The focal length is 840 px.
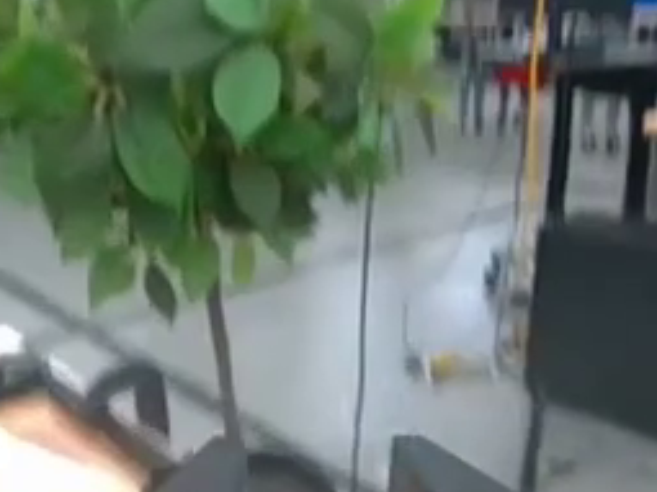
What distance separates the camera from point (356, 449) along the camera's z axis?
7.972ft

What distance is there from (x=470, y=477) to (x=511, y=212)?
4427 millimetres

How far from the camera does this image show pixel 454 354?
3.08 m

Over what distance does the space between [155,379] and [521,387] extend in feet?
7.15

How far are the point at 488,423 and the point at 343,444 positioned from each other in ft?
1.52

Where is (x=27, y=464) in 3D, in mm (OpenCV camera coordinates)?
(-231, 167, 608)

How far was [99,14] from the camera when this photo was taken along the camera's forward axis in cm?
32.0

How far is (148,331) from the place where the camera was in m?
3.27

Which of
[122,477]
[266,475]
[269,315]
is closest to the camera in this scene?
[266,475]

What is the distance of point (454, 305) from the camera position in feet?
11.55

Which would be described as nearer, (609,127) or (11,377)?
(11,377)

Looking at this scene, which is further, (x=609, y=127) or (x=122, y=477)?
(x=609, y=127)

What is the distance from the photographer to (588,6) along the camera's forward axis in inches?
112.91

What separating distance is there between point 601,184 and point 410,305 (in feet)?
3.16

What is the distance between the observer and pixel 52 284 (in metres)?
3.76

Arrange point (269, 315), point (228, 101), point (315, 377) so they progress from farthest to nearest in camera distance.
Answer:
point (269, 315) > point (315, 377) > point (228, 101)

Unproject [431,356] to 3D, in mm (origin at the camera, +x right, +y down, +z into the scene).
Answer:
(365, 406, 3051)

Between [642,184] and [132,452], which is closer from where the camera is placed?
[132,452]

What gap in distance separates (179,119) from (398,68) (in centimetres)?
9.4

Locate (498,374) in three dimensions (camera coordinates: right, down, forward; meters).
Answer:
(0.579, 0.450, 2.921)

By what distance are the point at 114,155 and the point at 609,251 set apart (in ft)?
7.84

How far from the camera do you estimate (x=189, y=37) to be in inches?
12.69

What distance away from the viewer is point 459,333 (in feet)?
10.68
